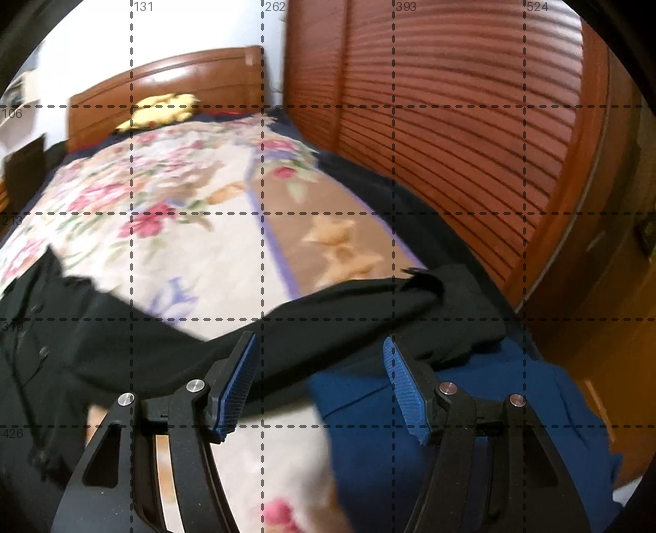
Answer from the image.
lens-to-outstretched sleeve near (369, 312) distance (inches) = 8.2
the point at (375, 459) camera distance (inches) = 4.3
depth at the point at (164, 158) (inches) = 29.9
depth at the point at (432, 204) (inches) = 17.0
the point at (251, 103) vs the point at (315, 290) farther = point at (251, 103)
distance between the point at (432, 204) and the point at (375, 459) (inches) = 17.1
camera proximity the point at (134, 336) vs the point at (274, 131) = point at (134, 336)
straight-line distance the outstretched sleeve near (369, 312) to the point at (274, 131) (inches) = 37.8
